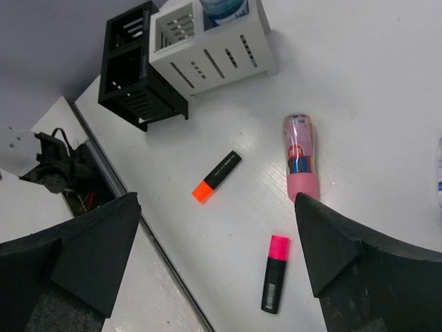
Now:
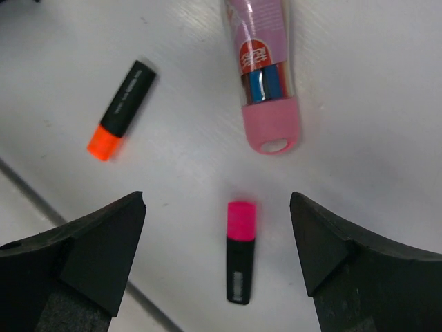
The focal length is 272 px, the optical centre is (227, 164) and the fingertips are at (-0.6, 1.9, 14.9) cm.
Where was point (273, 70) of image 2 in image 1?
[304, 158]
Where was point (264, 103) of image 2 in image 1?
[298, 173]
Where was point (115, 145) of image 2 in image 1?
[209, 194]
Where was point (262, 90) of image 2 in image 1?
[297, 167]
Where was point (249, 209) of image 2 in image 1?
[285, 240]
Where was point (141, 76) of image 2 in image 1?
[234, 158]
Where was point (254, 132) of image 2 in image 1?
[292, 188]
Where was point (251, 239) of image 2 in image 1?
[284, 260]
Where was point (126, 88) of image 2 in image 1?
[224, 162]
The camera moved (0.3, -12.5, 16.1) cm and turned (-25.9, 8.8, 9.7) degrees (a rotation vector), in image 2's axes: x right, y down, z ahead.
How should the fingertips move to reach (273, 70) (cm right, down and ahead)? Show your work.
Match in image 1: (304, 158)
Lens distortion: small
Corrected for the turn = (304, 158) rotated by (25.9, -8.8, -9.7) degrees = (253, 16)
Disparity in y = 16 - 70 = -54 px
Pixels from centre = 16 - 164 = -148 px
Depth = (focal length × move down - pixels from centre × move ahead) / disparity = (272 × (-12.5) - (-148) × 16.1) / (-54) = (-3400 - (-2382.8)) / (-54) = -1017.2 / (-54) = 18.8 cm
Right of the camera = (x - centre x) × depth / focal length = (273 - 227) × 18.8 / 272 = 3.2 cm
Down from the camera = (y - centre y) × depth / focal length = (70 - 164) × 18.8 / 272 = -6.5 cm
Offset = (right, down, depth) - fingertips = (3.2, -6.5, 18.8) - (-0.6, 1.9, 14.9) = (3.8, -8.4, 3.9) cm
Between the fingers? no
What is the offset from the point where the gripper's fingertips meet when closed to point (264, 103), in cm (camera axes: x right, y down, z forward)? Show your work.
Match in image 1: (298, 173)
Lens distortion: small
Corrected for the turn = (298, 173) rotated by (25.9, -8.8, -9.7) degrees = (249, 35)
Disparity in y = 35 - 103 = -68 px
Pixels from centre = 35 - 164 = -129 px
Depth = (focal length × move down - pixels from centre × move ahead) / disparity = (272 × (-12.5) - (-129) × 16.1) / (-68) = (-3400 - (-2076.9)) / (-68) = -1323.1 / (-68) = 19.5 cm
Right of the camera = (x - centre x) × depth / focal length = (264 - 227) × 19.5 / 272 = 2.7 cm
Down from the camera = (y - centre y) × depth / focal length = (103 - 164) × 19.5 / 272 = -4.4 cm
Offset = (right, down, depth) - fingertips = (2.7, -4.4, 19.5) - (-0.6, 1.9, 14.9) = (3.3, -6.3, 4.6) cm
Between the fingers? no
